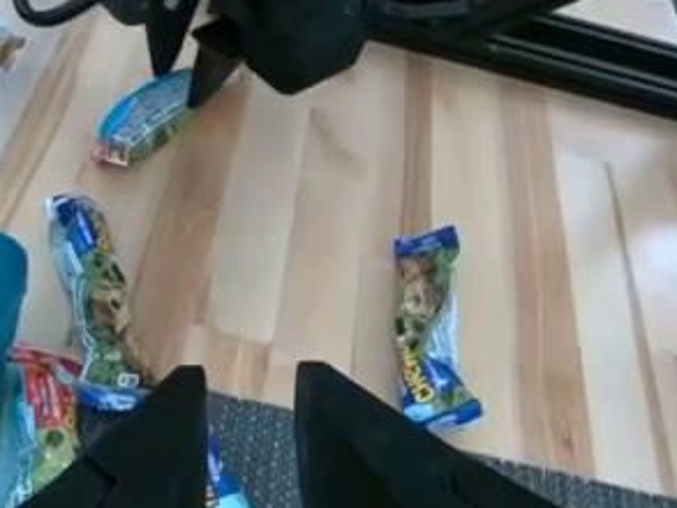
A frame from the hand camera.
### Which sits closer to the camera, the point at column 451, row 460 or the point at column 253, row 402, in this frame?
point at column 451, row 460

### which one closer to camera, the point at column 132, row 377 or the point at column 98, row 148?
point at column 132, row 377

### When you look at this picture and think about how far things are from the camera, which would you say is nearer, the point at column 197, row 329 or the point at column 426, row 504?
point at column 426, row 504

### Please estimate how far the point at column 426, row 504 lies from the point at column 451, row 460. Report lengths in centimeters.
1.0

